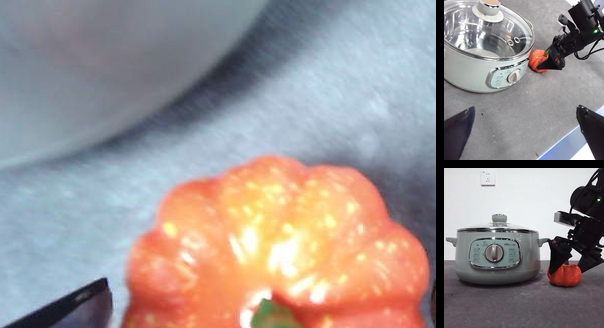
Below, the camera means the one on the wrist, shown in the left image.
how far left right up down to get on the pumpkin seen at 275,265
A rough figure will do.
right: 1 mm, then up: 21 mm
